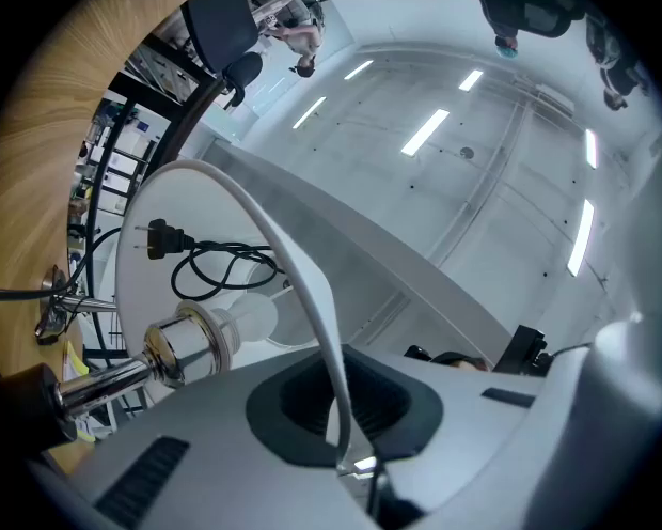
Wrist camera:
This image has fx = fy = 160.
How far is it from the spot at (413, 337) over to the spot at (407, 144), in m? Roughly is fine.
2.72 m
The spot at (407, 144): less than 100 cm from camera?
No
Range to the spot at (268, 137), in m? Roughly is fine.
I'd say 3.71 m.
